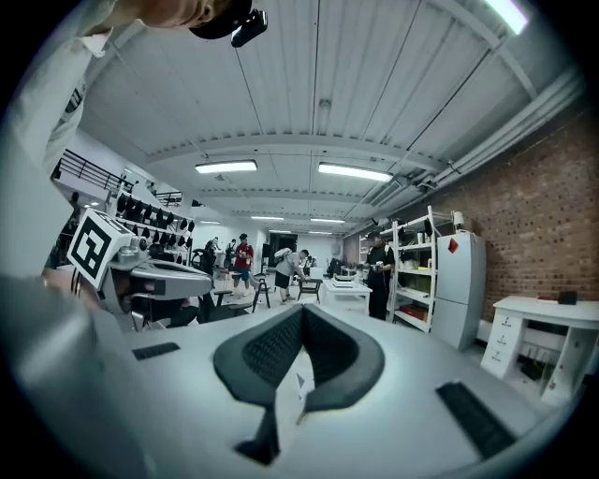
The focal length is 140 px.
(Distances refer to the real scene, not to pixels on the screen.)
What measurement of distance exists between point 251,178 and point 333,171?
2.037 meters

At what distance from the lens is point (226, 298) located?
304.2 centimetres

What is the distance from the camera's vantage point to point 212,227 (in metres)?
5.364

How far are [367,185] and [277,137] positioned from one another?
2.307 meters

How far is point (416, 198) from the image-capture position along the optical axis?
255.2 centimetres

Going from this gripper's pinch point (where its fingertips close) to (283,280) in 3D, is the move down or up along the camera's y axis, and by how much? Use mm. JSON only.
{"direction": "down", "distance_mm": 1028}

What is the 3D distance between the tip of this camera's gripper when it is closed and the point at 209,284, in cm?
14.2

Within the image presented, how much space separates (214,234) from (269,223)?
8.192 ft

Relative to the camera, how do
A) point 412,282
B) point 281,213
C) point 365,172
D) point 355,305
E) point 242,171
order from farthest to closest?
point 281,213, point 242,171, point 412,282, point 365,172, point 355,305

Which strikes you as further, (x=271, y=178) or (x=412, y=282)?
(x=271, y=178)

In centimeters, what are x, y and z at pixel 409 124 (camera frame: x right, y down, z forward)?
(139.7, -147.7, 132.7)

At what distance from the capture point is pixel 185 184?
125.72 inches

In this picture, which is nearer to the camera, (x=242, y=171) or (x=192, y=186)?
(x=242, y=171)

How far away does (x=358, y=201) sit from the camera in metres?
3.704

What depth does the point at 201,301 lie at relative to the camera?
1.189 metres

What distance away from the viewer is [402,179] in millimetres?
2371

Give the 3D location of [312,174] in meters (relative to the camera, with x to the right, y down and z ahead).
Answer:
(0.161, -1.312, 2.894)

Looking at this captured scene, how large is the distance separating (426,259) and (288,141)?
326.3 cm

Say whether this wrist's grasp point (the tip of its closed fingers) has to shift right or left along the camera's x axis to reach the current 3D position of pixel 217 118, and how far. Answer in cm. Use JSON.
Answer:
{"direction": "left", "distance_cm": 118.8}

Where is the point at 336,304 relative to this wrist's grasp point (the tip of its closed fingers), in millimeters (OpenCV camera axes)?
(437, 881, 1667)

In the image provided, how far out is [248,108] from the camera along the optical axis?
1343 mm

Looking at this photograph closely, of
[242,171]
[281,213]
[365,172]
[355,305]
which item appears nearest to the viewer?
[355,305]

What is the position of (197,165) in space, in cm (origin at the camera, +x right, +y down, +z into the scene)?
(-188.5, -124.5, 199.6)

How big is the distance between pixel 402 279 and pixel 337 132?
2.765 meters

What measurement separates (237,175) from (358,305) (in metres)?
3.541

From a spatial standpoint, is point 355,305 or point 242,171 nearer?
point 355,305

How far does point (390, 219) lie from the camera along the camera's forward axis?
10.419ft
